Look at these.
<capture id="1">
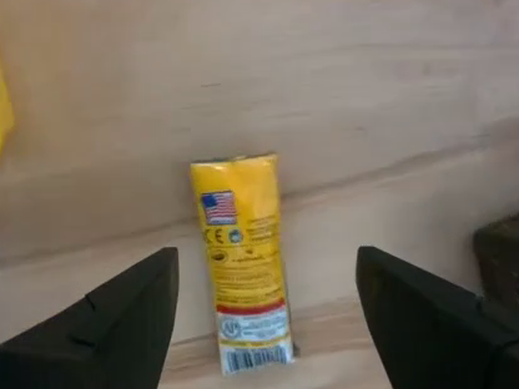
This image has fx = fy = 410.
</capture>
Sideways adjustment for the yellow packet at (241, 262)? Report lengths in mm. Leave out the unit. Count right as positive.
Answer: -7
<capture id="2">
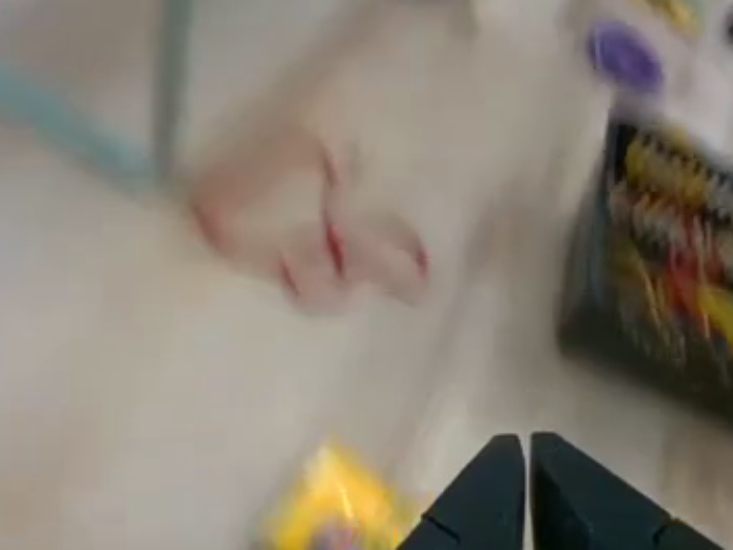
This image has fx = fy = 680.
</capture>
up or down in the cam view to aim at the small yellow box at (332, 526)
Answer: down
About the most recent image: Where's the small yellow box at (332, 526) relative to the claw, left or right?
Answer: left
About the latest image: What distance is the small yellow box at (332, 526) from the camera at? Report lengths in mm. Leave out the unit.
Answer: 193
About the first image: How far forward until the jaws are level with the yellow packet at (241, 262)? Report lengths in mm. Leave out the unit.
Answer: 48
